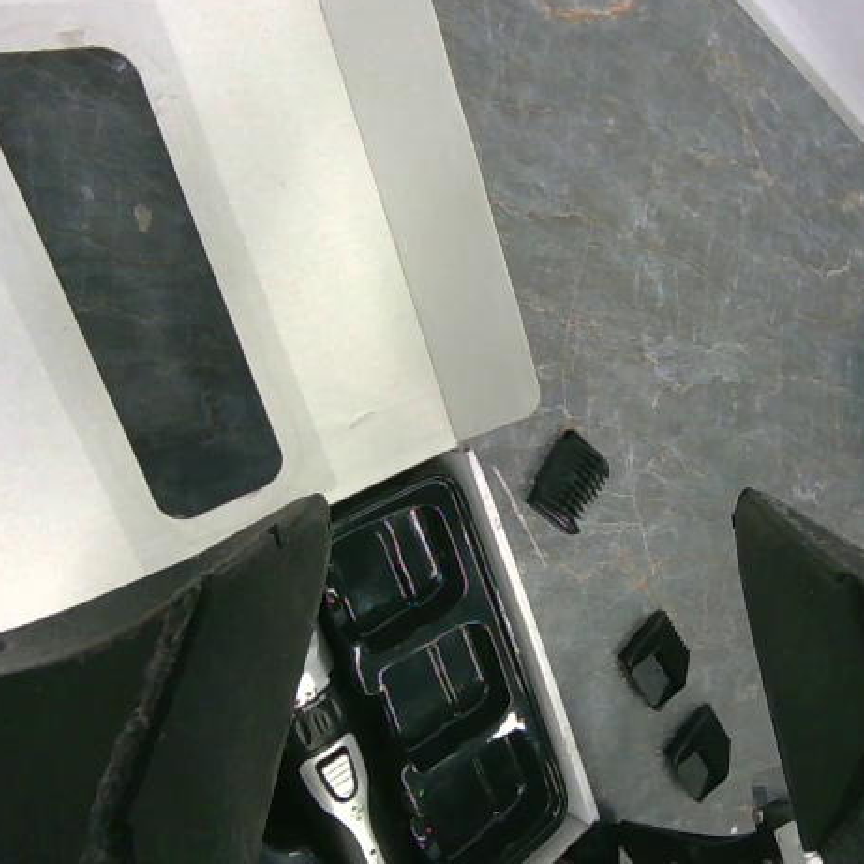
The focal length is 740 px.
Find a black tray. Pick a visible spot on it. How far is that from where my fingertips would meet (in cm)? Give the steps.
Where the fingertips would meet: at (530, 508), depth ≈ 14.9 cm
Black tray: at (460, 752), depth ≈ 33.3 cm
Forward = object depth − fingertip depth = 33.3 − 14.9 = 18.4 cm
Right of the fingertips ≈ -3.4 cm
Down from the fingertips ≈ 13.4 cm
Distance = √(forward² + right² + down²) = √(18.4² + (-3.4)² + 13.4²) = 23.0 cm
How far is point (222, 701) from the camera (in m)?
0.10
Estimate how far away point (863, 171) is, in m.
0.61
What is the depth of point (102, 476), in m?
0.23
